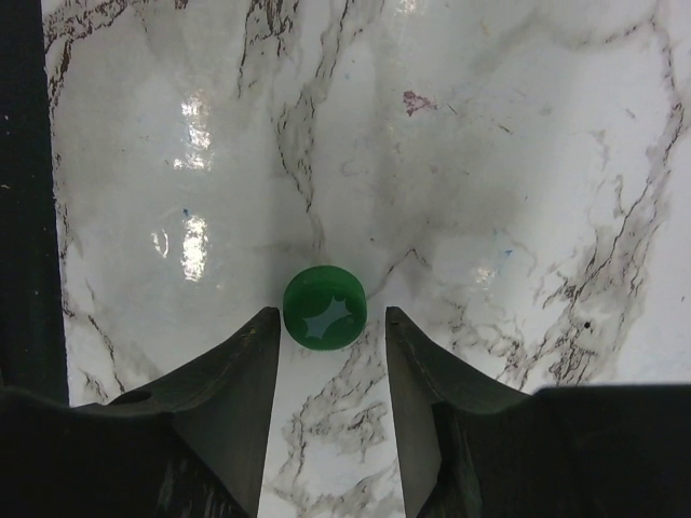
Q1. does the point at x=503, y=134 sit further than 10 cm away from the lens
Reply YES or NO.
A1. YES

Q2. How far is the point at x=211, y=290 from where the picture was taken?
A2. 15.4 cm

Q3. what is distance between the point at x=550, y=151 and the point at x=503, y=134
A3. 1.8 cm

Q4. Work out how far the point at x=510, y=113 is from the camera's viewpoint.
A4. 13.5 cm

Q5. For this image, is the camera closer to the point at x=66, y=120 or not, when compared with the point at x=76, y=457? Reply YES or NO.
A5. NO

